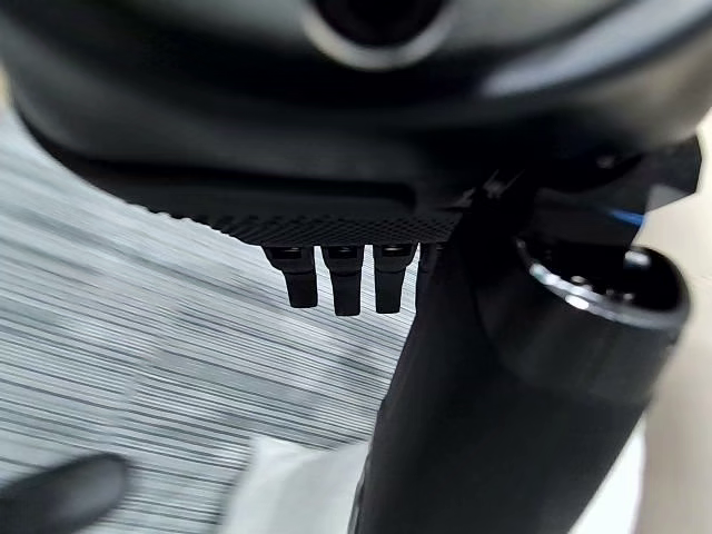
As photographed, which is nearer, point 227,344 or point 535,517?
point 535,517

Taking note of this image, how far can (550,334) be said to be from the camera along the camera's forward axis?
6.0 cm

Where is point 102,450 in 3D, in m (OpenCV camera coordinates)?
(-0.351, 0.221, 0.437)

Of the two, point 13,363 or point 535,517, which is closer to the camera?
point 535,517

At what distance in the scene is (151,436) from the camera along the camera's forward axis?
18.32 inches

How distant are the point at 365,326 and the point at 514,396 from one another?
1.929 feet

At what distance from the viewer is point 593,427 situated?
0.068 meters

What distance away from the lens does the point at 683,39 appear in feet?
0.141

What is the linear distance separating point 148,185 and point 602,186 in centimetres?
8.5

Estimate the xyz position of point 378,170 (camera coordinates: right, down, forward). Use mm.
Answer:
(1, -20, 63)

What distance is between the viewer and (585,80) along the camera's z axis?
0.157 feet

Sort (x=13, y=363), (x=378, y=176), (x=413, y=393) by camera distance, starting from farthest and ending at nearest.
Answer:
(x=13, y=363), (x=413, y=393), (x=378, y=176)

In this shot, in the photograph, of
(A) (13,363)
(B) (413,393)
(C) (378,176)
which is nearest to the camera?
(C) (378,176)

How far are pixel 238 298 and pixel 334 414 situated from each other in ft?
0.840

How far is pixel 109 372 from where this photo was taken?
0.468m

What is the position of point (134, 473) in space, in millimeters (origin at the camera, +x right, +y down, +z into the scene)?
(-314, 254, 442)

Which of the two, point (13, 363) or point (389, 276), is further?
point (13, 363)

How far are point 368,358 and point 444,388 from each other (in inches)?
22.47

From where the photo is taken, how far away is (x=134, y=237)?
53.1cm

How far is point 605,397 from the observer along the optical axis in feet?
0.211

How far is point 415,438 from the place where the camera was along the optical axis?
8.8 centimetres

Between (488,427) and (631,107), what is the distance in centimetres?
6.5
